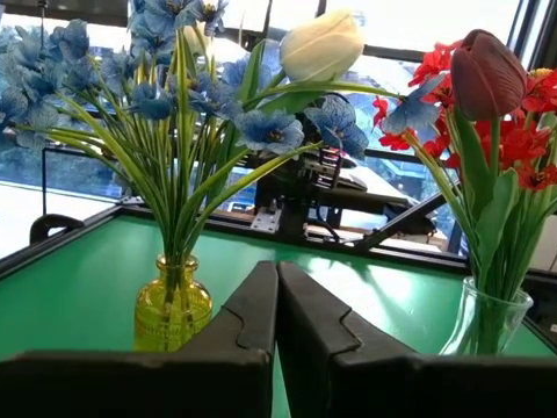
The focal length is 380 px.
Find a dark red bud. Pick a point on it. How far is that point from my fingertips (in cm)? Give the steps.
Where the fingertips would meet: at (276, 278), depth ≈ 11.0 cm
Dark red bud: at (487, 72), depth ≈ 18.7 cm
Ahead = object depth - fingertip depth = 18.7 - 11.0 = 7.7 cm
Right of the fingertips ≈ 11.4 cm
Down from the fingertips ≈ -8.9 cm
Total distance = √(ahead² + right² + down²) = √(7.7² + 11.4² + (-8.9)²) = 16.4 cm
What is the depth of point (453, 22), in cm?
267.9
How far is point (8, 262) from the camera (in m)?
0.531
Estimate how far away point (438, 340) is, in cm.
50.4
